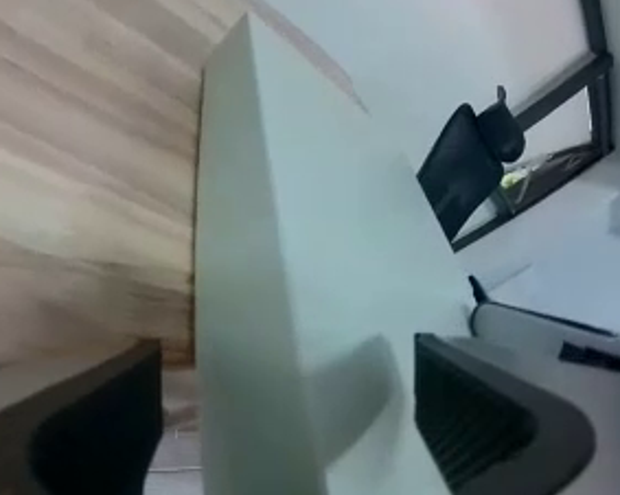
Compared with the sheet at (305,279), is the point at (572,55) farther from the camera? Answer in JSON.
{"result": true}

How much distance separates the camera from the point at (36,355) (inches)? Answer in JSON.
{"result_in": 3.2}

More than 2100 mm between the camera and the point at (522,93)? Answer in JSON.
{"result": false}

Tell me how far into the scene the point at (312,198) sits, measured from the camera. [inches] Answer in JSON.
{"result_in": 5.3}

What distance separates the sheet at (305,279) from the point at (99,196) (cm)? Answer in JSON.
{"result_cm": 8.9}

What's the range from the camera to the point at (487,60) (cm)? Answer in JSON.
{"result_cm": 113.4}

